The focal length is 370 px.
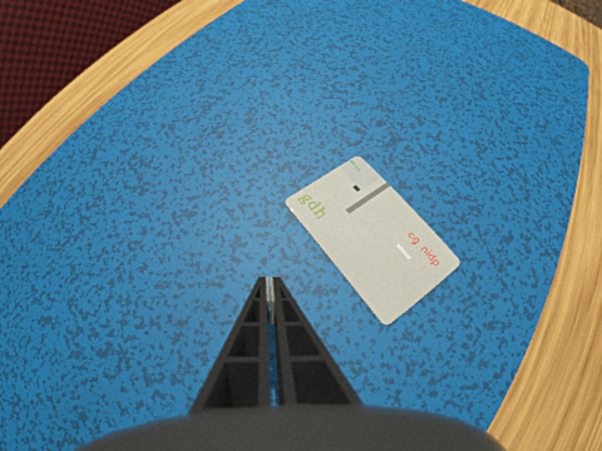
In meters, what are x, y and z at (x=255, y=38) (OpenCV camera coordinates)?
(-0.036, -0.157, 0.279)

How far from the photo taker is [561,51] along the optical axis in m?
0.273

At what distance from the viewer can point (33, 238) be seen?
0.196 metres

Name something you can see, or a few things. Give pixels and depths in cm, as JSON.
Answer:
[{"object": "card", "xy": [373, 238], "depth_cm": 18.8}]

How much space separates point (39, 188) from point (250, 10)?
0.243m

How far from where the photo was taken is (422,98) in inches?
9.34

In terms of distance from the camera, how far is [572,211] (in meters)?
0.192

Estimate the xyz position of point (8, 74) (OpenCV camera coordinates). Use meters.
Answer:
(-0.396, -0.211, 0.359)

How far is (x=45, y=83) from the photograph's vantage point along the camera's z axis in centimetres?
42.1

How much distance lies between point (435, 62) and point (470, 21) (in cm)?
9.3

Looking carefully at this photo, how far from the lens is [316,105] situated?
23.6 centimetres

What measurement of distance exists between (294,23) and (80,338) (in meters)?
0.291

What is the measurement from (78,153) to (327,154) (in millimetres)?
177

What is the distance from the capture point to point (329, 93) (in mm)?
241

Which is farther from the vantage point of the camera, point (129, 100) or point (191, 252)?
point (129, 100)

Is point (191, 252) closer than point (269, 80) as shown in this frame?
Yes

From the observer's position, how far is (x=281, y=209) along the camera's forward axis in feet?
0.652
